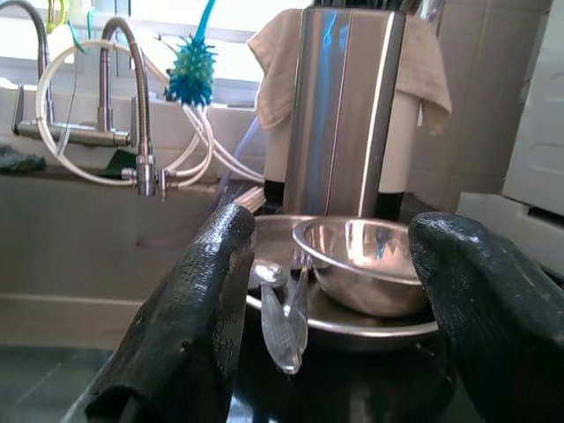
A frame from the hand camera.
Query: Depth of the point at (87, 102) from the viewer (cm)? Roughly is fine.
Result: Roughly 61 cm.
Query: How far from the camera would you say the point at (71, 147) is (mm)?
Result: It's 590 mm away.
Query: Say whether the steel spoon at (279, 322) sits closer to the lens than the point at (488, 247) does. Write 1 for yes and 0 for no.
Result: 0
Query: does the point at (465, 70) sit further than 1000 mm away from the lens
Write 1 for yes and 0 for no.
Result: 0
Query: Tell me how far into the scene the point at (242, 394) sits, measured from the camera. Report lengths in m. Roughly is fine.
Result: The camera is 0.16 m from the point at (242, 394).
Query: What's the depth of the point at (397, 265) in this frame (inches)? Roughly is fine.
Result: I'd estimate 12 in.
